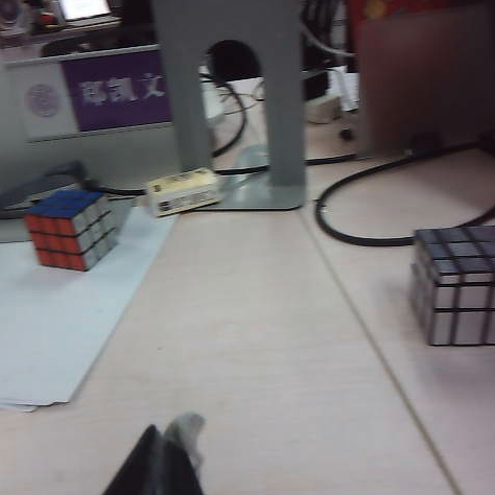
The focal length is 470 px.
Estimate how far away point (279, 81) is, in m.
0.487
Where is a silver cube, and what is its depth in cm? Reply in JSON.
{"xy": [473, 283], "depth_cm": 27.6}
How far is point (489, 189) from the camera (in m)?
0.479
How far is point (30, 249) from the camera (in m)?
0.503
